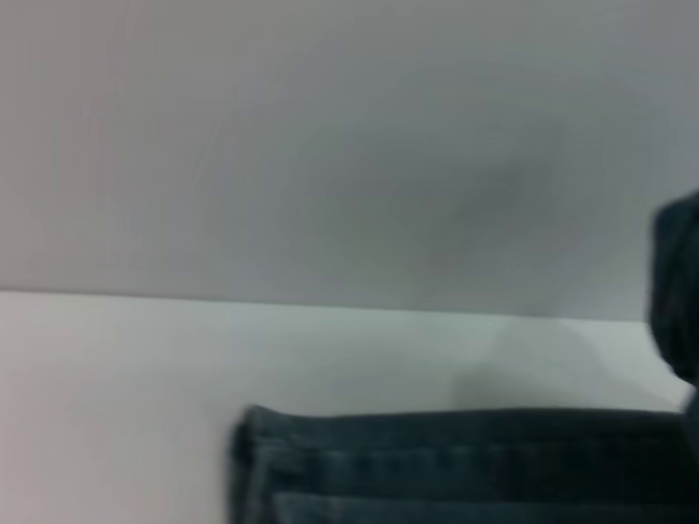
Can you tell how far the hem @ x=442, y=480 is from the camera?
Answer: 281mm.
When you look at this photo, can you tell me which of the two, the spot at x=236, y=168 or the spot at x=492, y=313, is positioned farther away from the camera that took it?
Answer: The spot at x=492, y=313.
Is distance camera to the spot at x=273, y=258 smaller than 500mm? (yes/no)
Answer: Yes.
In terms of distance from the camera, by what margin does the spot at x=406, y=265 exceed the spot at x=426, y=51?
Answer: 65mm.
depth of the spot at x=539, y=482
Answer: 290mm.
